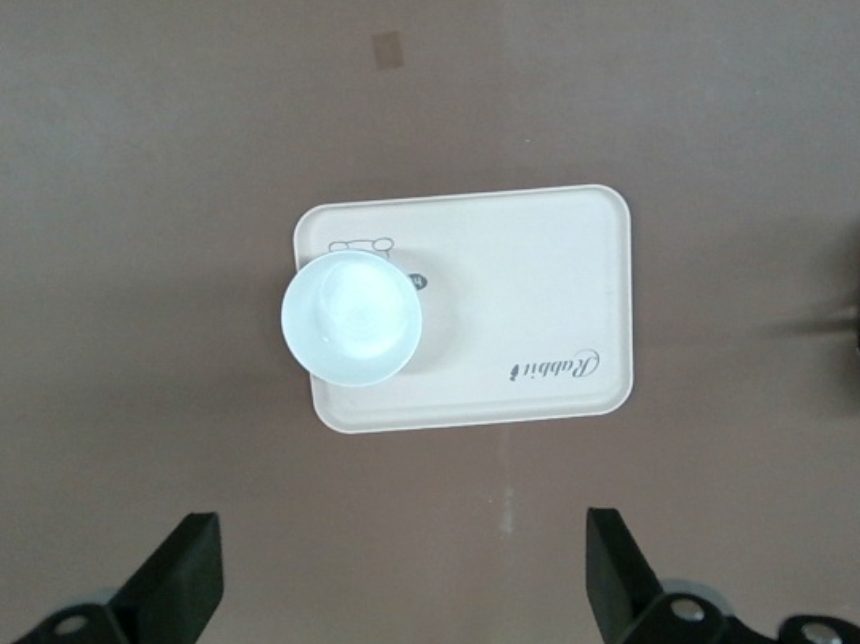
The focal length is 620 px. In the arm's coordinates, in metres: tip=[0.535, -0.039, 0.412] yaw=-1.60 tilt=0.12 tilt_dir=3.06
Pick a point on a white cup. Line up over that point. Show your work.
White cup: at (350, 309)
Where the gripper would land: (436, 261)
Error right in the picture: about -0.080 m
Error up in the picture: about -0.039 m
Picture right, in the arm's axes = (cos(yaw), sin(yaw)) = (cos(-1.60), sin(-1.60)) = (-0.029, -1.000)
Picture up, in the arm's axes = (-sin(yaw), cos(yaw)) = (1.000, -0.029)
Move = error right * picture right + error up * picture up = -0.080 * (-0.029, -1.000) + (-0.039) * (1.000, -0.029) = (-0.037, 0.081) m
New position = tip + move = (0.535, -0.039) + (-0.037, 0.081) = (0.498, 0.042) m
Distance to move = sqrt((-0.037)^2 + 0.081^2) = 0.089 m
Already lined up (within 0.02 m)? 0.089 >= 0.02, so no
